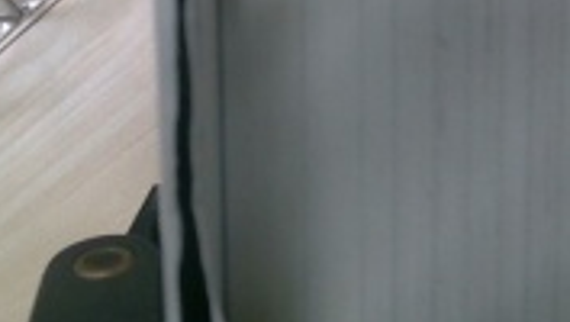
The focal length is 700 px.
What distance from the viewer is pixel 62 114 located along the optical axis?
0.910ft

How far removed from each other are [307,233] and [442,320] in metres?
0.014

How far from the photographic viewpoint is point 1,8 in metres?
0.270

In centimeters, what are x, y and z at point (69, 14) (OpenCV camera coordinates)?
(-8.2, -5.6, 27.0)

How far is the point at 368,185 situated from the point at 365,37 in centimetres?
1.2

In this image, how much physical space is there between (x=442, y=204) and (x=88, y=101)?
0.237 m

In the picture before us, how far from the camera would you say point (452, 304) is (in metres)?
0.060

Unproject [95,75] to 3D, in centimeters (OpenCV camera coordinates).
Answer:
(-7.3, -3.3, 27.4)

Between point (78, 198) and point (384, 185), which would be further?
point (78, 198)

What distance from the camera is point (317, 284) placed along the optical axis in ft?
0.202

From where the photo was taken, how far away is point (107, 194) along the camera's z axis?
0.283 metres

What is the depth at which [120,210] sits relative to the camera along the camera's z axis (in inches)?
11.21

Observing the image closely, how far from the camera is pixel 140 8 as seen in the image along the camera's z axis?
0.882 ft

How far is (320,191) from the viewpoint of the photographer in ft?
0.197

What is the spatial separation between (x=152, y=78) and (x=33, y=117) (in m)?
0.049

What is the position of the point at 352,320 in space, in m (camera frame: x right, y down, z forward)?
(0.006, 0.014, 0.062)

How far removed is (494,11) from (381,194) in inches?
0.70

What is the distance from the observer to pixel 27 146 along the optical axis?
0.280 meters

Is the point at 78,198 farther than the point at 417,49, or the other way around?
the point at 78,198

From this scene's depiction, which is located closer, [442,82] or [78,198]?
[442,82]
